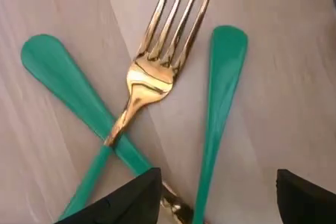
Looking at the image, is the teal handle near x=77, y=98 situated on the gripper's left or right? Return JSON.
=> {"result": "left"}
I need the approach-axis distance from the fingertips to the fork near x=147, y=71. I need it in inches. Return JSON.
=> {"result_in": 1.7}
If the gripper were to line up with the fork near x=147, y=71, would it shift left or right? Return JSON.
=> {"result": "left"}
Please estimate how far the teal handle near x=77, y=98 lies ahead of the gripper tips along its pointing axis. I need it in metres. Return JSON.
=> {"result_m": 0.034}
